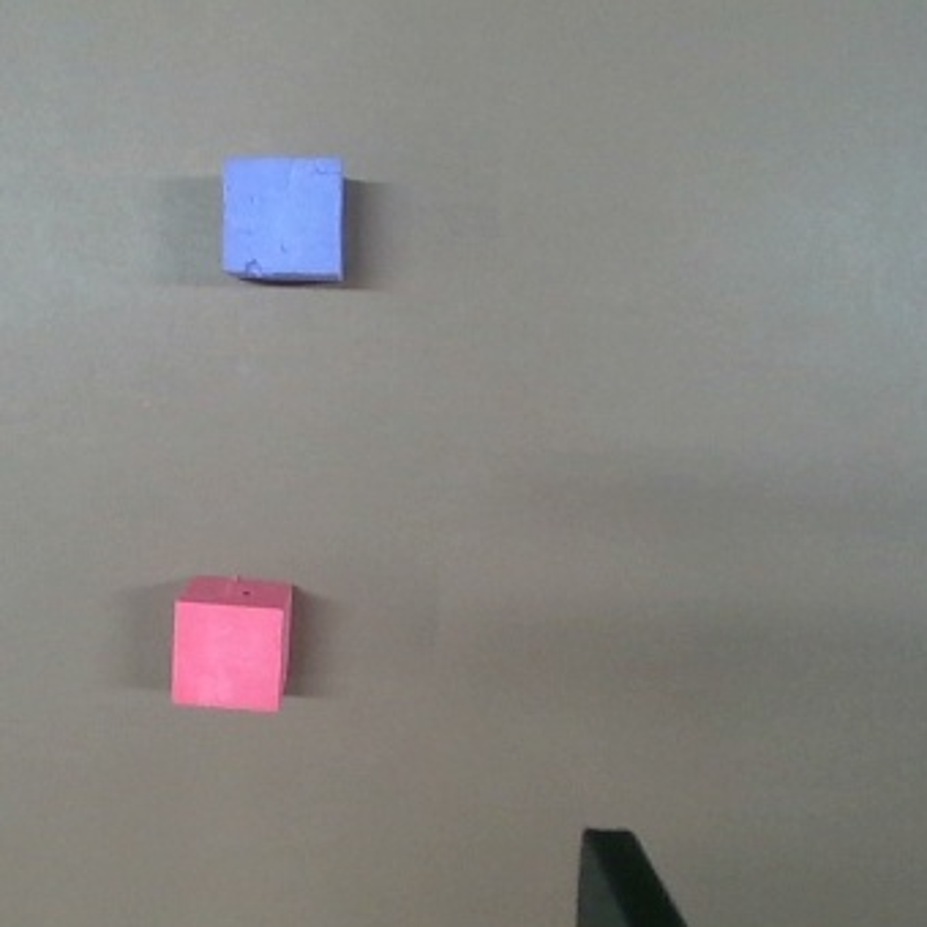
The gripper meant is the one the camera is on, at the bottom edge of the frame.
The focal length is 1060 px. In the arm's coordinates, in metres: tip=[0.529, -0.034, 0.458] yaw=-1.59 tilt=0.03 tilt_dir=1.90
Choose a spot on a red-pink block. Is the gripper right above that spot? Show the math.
Red-pink block: at (233, 620)
Going straight down, the gripper lands at: (344, 515)
Offset right in the image: about -0.060 m
Offset up in the image: about -0.049 m
Image right, in the arm's axes = (cos(yaw), sin(yaw)) = (cos(-1.59), sin(-1.59)) = (-0.019, -1.000)
Image up, in the arm's axes = (-sin(yaw), cos(yaw)) = (1.000, -0.019)
Move = offset right * image right + offset up * image up = -0.060 * (-0.019, -1.000) + (-0.049) * (1.000, -0.019) = (-0.048, 0.061) m
Goal = tip + move = (0.529, -0.034) + (-0.048, 0.061) = (0.481, 0.027) m
Distance to move = sqrt((-0.048)^2 + 0.061^2) = 0.078 m
Lined up (within 0.02 m)? 0.078 >= 0.02, so no
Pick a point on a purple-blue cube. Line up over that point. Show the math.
Purple-blue cube: at (282, 203)
Going straight down, the gripper lands at: (344, 515)
Offset right in the image: about -0.028 m
Offset up in the image: about 0.171 m
Image right, in the arm's axes = (cos(yaw), sin(yaw)) = (cos(-1.59), sin(-1.59)) = (-0.019, -1.000)
Image up, in the arm's axes = (-sin(yaw), cos(yaw)) = (1.000, -0.019)
Move = offset right * image right + offset up * image up = -0.028 * (-0.019, -1.000) + 0.171 * (1.000, -0.019) = (0.172, 0.025) m
Goal = tip + move = (0.529, -0.034) + (0.172, 0.025) = (0.701, -0.009) m
Distance to move = sqrt(0.172^2 + 0.025^2) = 0.174 m
Lined up before moving (within 0.02 m)? 0.174 >= 0.02, so no
